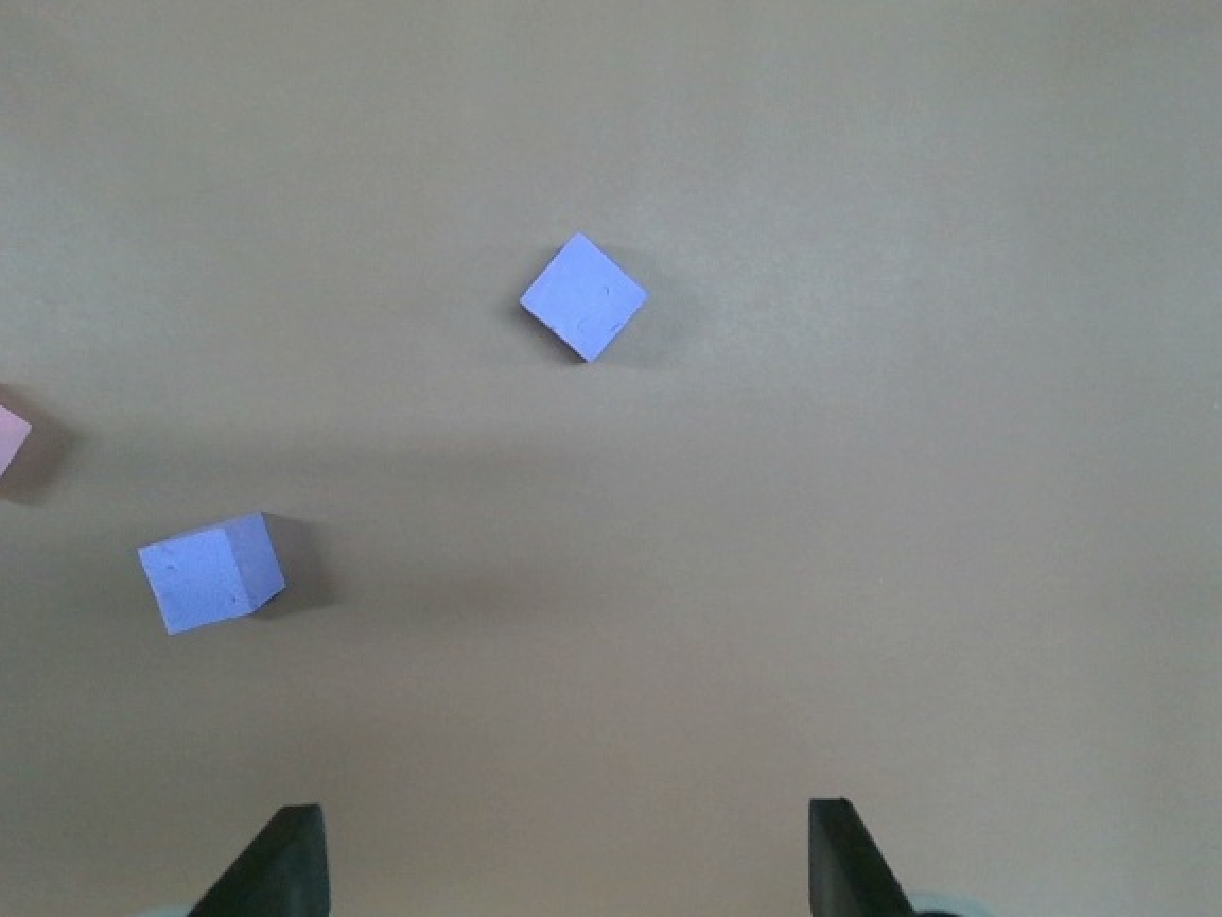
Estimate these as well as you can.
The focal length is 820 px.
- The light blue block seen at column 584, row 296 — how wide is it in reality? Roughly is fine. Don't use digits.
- Six centimetres.
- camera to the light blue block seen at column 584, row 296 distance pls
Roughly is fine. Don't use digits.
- Fifty-three centimetres.
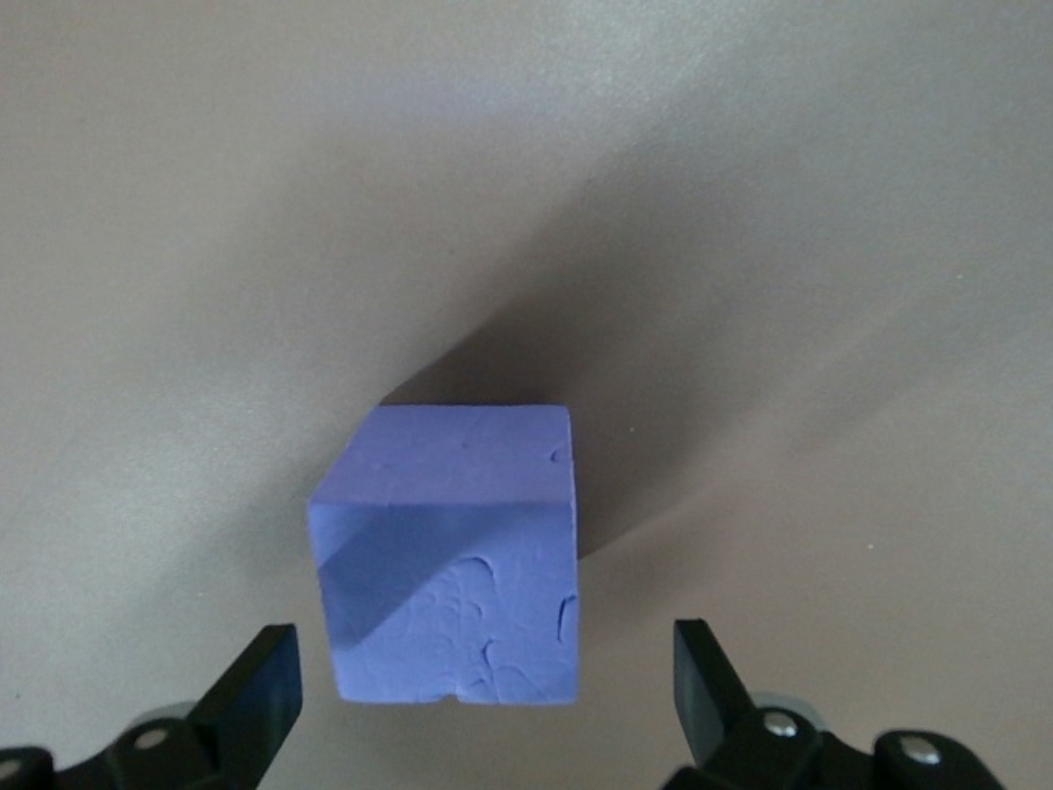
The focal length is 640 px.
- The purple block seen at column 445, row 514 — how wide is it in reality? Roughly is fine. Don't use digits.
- Six centimetres.
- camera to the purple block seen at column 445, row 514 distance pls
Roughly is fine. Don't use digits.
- Fifteen centimetres.
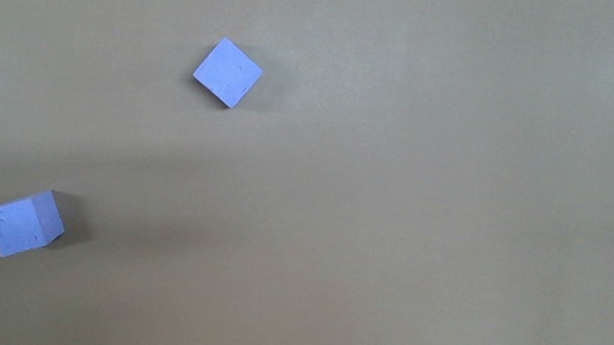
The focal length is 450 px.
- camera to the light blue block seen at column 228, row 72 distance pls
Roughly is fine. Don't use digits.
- Fifty-three centimetres.
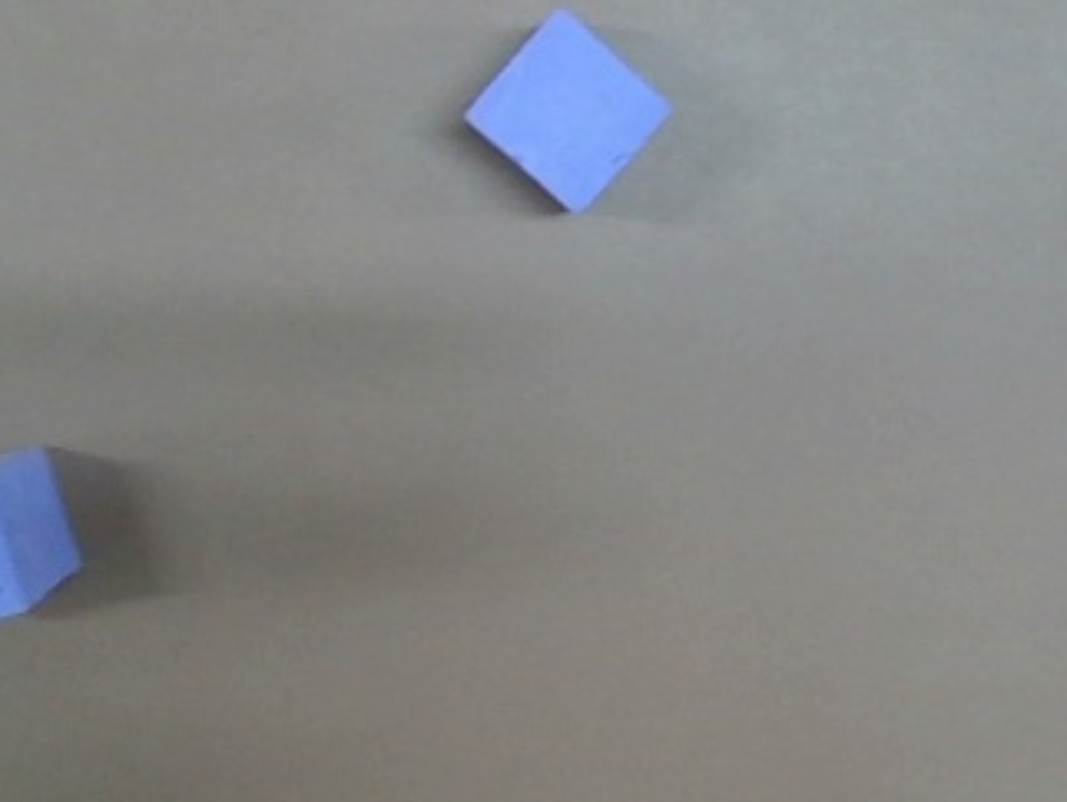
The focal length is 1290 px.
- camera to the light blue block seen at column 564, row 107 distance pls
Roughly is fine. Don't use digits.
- Fifty-one centimetres.
